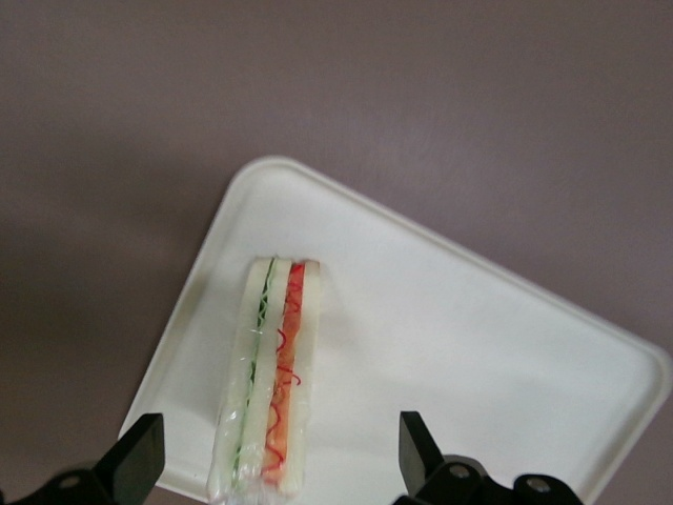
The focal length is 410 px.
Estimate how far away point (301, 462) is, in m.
0.242
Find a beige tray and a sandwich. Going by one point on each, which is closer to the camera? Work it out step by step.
Beige tray: pixel (442, 316), depth ≈ 30.0 cm
Sandwich: pixel (268, 380), depth ≈ 24.5 cm
Compare the depths: 24.5 < 30.0
Closer: sandwich
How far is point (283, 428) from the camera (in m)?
0.237
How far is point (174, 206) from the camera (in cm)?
27.3
